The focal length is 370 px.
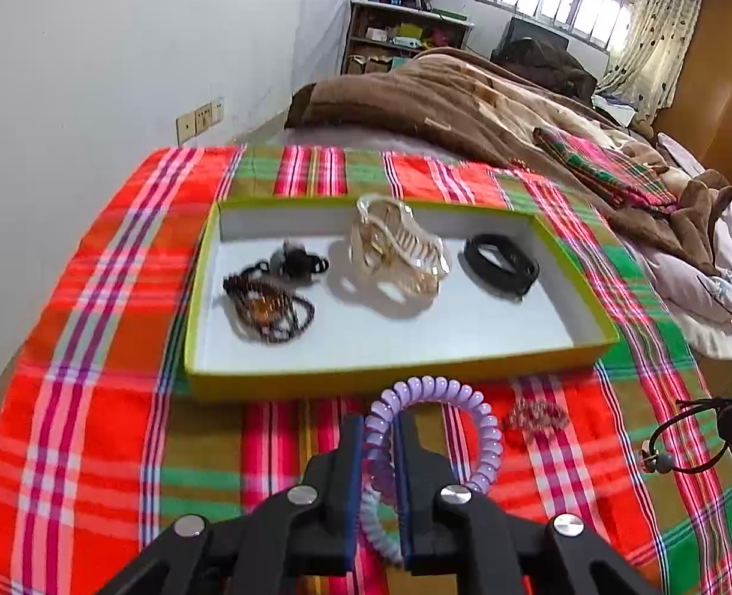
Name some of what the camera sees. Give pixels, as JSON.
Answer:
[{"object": "black band", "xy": [501, 266]}, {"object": "dark bead bracelet", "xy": [267, 305]}, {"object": "lilac spiral-coil hair tie", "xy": [465, 395]}, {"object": "thin black cord bracelet", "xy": [675, 430]}]

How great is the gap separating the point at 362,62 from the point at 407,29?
363mm

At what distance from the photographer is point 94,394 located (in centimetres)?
16.5

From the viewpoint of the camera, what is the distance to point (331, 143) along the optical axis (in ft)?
1.581

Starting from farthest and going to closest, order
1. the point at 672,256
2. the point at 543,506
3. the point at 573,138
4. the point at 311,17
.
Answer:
1. the point at 311,17
2. the point at 573,138
3. the point at 672,256
4. the point at 543,506

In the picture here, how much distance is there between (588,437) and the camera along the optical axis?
198 millimetres

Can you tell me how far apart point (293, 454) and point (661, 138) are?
219.4 centimetres

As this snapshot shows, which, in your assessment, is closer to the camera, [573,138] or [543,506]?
[543,506]

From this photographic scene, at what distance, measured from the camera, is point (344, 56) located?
1.971m

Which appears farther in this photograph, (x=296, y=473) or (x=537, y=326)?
(x=537, y=326)

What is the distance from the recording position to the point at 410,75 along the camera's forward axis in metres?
0.647

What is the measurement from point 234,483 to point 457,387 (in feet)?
0.378

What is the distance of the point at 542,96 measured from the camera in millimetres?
1365

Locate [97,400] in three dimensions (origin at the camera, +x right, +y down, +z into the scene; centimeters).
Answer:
(-15.4, 5.5, 16.4)

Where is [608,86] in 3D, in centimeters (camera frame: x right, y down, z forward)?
(161.4, -148.6, 180.4)

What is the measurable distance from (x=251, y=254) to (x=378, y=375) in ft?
0.465

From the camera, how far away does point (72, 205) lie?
65.6 cm

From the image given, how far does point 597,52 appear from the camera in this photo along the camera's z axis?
1.733 m
